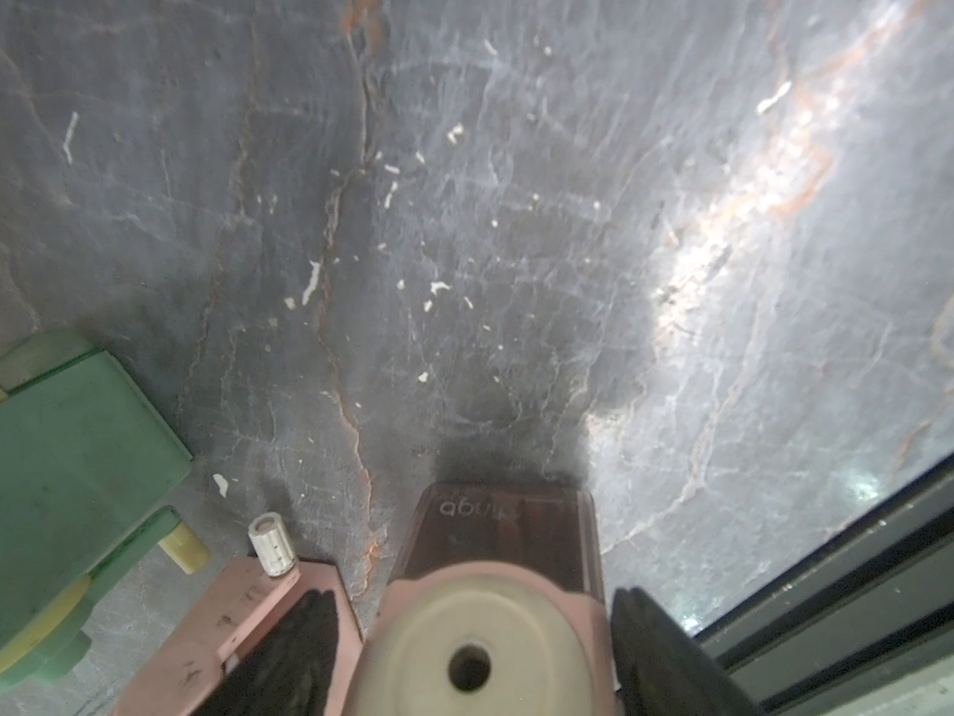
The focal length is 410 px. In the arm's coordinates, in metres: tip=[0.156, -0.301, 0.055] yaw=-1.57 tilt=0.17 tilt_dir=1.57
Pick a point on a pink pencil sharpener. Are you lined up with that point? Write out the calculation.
Pink pencil sharpener: at (479, 664)
Spot straight below the gripper: (471, 606)
Error right in the picture ≈ 0.004 m
Error up in the picture ≈ 0.000 m
Picture right, in the arm's axes = (cos(yaw), sin(yaw)) = (cos(-1.57), sin(-1.57)) = (0.001, -1.000)
Picture up, in the arm's axes = (-sin(yaw), cos(yaw)) = (1.000, 0.001)
Move = error right · picture right + error up · picture up = 0.004 · (0.001, -1.000) + 0.000 · (1.000, 0.001) = (0.000, -0.004) m
Goal = tip + move = (0.156, -0.301) + (0.000, -0.004) = (0.156, -0.305) m
Distance to move = √(0.000² + (-0.004)²) = 0.004 m
Lined up (within 0.02 m)? 0.004 < 0.02, so yes
